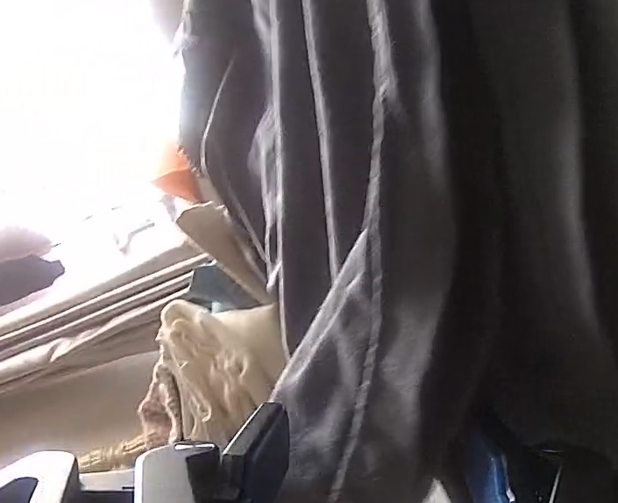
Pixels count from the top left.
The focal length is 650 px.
### Determine whether the spot at (108, 242) is positioned at a distance of less than 2 m from the camera. (yes/no)
no

### am i right that the spot at (217, 323) is further from camera than the spot at (179, 179)
(yes/no)
no

### Now determine: the spot at (96, 314) or the spot at (114, 248), which is farther from the camera?
spot at (114, 248)

